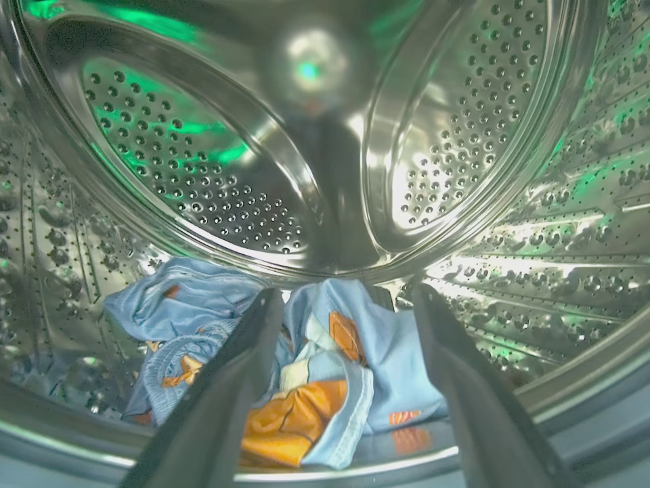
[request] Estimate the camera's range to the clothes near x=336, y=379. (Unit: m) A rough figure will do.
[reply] Close to 0.17 m.
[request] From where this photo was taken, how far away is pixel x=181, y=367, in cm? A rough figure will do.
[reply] It's roughly 21 cm from the lens.
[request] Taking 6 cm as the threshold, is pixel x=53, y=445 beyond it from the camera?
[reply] Yes
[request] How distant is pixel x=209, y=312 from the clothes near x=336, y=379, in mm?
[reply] I'd say 112 mm.
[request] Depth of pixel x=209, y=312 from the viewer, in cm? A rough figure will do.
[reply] The depth is 24 cm.
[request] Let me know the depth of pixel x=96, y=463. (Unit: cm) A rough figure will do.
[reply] The camera is 15 cm from pixel x=96, y=463.
